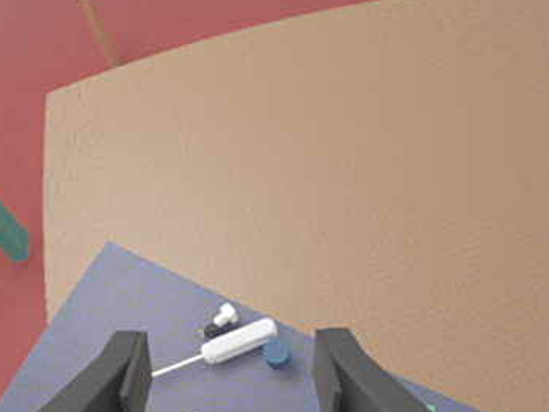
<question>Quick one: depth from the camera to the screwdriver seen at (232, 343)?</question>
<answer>About 437 mm</answer>
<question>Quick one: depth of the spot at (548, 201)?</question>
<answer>About 520 mm</answer>
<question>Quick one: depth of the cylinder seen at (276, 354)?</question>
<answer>About 421 mm</answer>
